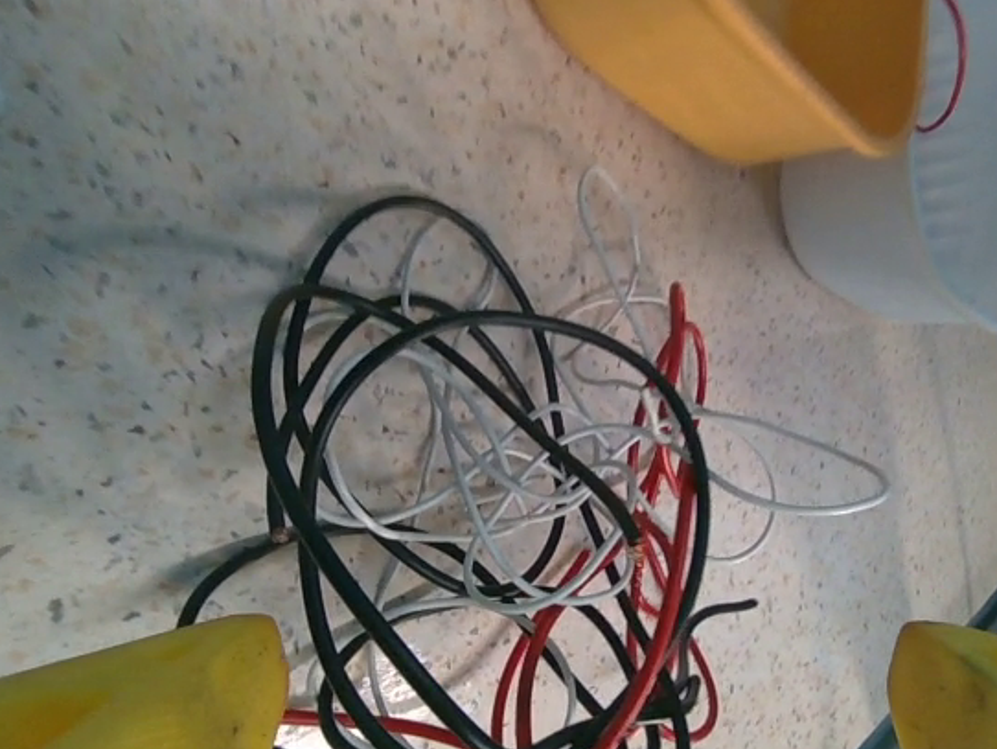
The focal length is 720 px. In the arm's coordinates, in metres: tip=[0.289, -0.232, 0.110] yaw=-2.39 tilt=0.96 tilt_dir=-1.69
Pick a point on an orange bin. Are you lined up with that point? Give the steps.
Orange bin: at (769, 57)
Going straight down, the gripper lands at: (270, 573)
Gap right in the picture ~ 0.099 m
Gap up in the picture ~ 0.134 m
Picture right, in the arm's axes = (cos(yaw), sin(yaw)) = (cos(-2.39), sin(-2.39)) = (-0.731, -0.683)
Picture up, in the arm's axes = (-sin(yaw), cos(yaw)) = (0.683, -0.731)
Move = gap right * picture right + gap up * picture up = 0.099 * (-0.731, -0.683) + 0.134 * (0.683, -0.731) = (0.019, -0.166) m
New position = tip + move = (0.289, -0.232) + (0.019, -0.166) = (0.308, -0.398) m
Distance to move = sqrt(0.019**2 + (-0.166)**2) = 0.167 m
Lined up (within 0.02 m)? 0.167 >= 0.02, so no
